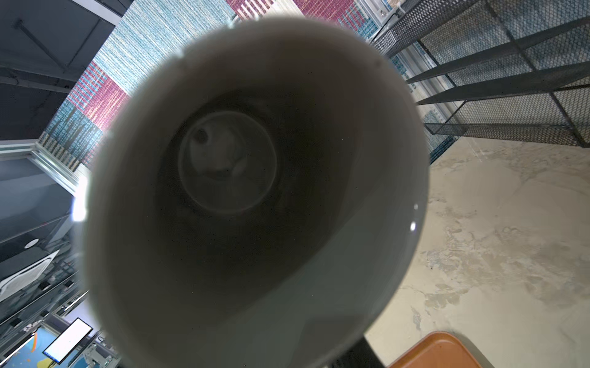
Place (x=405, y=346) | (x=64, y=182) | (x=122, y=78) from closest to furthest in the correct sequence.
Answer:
1. (x=405, y=346)
2. (x=122, y=78)
3. (x=64, y=182)

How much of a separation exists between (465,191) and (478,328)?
0.287m

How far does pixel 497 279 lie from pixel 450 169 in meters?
0.321

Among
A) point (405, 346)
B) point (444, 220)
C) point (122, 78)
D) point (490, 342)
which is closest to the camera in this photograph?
point (490, 342)

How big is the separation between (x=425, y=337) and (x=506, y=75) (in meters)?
0.536

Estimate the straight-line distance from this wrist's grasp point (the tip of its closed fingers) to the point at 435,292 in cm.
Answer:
42.0

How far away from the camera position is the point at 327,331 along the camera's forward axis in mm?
62

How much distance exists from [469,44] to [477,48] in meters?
0.020

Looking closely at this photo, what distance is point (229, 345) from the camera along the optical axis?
0.061 metres

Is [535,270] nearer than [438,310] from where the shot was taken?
Yes

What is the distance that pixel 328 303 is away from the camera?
0.226ft

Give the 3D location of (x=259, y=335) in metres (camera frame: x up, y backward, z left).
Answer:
(-0.046, -0.066, 0.010)

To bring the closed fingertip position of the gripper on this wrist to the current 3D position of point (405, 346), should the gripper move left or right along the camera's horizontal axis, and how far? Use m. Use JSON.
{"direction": "right", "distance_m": 0.200}

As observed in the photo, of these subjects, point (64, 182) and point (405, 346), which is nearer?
point (405, 346)

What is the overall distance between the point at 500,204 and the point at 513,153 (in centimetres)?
14.0

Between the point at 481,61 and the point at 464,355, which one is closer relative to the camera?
the point at 464,355

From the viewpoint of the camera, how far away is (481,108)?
1.729 feet

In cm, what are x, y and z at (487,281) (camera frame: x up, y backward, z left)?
(-15.3, -33.6, -31.8)

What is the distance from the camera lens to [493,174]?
0.461m

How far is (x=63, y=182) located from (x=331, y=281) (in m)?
0.996

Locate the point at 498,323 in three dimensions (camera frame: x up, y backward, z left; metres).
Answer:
(-0.189, -0.294, -0.294)

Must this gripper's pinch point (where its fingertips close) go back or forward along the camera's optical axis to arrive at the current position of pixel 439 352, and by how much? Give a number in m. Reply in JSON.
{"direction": "forward", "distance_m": 0.225}

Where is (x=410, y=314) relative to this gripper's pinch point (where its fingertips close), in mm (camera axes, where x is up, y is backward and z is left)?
(-185, -297, -225)

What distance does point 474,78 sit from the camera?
519 mm

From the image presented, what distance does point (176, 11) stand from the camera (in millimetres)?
595

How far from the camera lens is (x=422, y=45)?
1.810ft

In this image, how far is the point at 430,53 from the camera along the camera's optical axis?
0.562 metres
